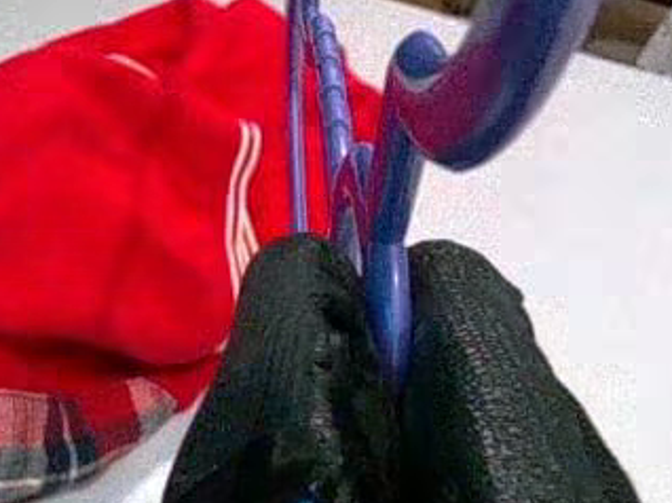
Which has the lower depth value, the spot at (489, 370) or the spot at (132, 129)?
The spot at (489, 370).
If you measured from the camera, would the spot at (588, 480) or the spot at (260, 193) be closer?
The spot at (588, 480).
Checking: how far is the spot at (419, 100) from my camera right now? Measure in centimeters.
6.1 cm.
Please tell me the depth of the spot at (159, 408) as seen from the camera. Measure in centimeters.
28.3 cm.
